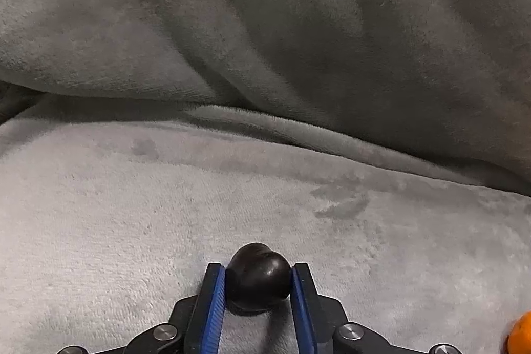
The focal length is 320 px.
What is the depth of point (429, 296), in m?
0.144
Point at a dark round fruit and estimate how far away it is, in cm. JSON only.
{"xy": [257, 277], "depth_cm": 11.3}
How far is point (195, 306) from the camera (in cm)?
9.2
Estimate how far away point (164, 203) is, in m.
0.146
